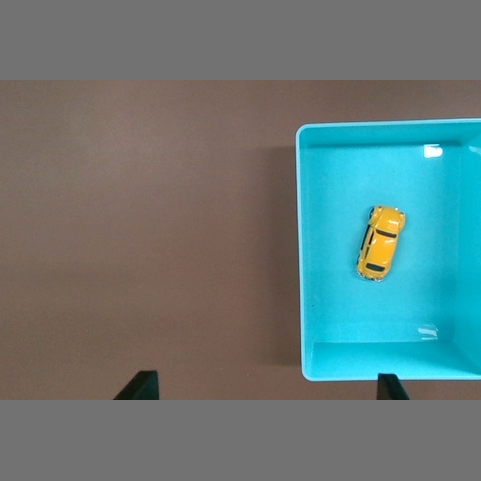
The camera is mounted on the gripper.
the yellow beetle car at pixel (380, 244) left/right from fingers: Right: 13 cm
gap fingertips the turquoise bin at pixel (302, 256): 29 cm
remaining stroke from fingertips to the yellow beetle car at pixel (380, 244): 35 cm
